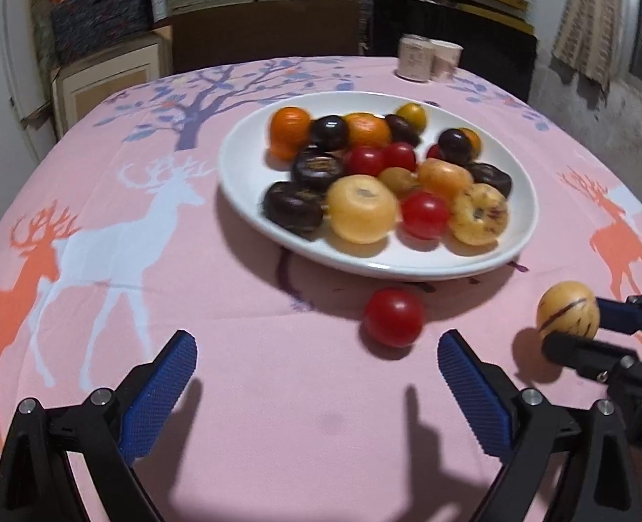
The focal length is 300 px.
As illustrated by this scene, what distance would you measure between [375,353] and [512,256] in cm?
9.5

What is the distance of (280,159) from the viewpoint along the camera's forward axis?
0.242m

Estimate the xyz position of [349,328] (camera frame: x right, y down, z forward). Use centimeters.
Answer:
(1.5, 3.6, 15.8)

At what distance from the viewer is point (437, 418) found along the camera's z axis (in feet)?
0.410

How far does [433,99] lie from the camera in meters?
0.416

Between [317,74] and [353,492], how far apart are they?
1.841 ft

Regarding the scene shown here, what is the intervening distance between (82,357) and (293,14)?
1381mm

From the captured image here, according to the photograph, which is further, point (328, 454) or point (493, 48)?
point (493, 48)

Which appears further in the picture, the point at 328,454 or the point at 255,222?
the point at 255,222

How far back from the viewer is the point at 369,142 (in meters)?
0.225

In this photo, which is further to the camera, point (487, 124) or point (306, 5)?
point (306, 5)

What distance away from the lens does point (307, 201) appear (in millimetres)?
173

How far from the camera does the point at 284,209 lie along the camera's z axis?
0.168 m

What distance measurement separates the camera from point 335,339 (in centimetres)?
15.4

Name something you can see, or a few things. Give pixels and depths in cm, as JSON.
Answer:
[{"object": "loose red tomato", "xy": [394, 322], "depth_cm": 13.8}, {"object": "white plate", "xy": [247, 158], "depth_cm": 23.1}]

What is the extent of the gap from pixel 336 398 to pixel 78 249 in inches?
8.34

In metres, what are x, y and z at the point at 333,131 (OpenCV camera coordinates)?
(0.009, -0.093, 0.205)

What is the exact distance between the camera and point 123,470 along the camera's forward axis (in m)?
0.042
